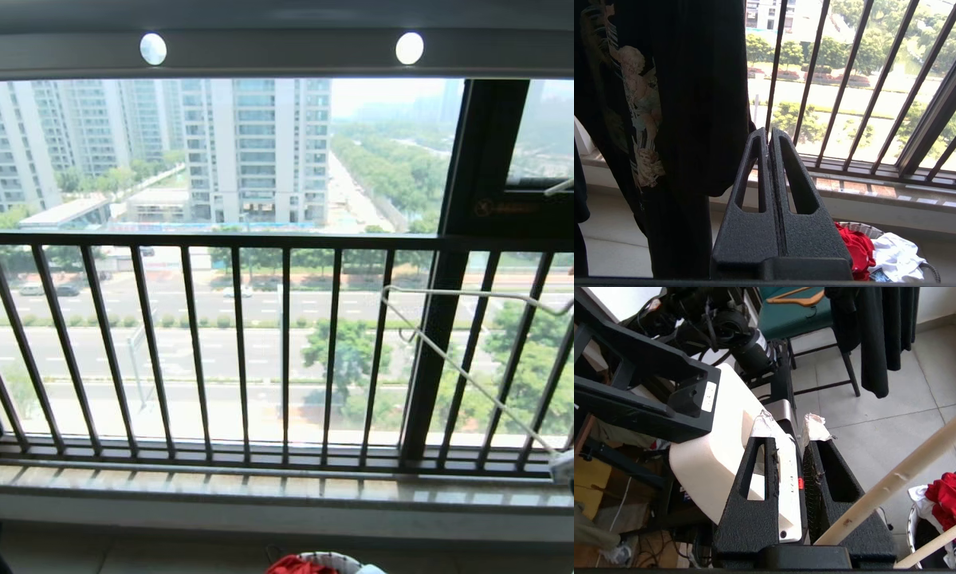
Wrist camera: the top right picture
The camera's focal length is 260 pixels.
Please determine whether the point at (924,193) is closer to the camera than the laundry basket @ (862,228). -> no
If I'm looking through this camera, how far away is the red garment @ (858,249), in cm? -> The red garment @ (858,249) sits about 81.7 cm away.
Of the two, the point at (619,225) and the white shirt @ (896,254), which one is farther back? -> It would be the point at (619,225).
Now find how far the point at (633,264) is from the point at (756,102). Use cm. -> Around 91.9 cm.
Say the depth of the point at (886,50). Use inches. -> The point at (886,50) sits about 35.9 in away.
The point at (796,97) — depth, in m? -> It's about 1.043 m away.
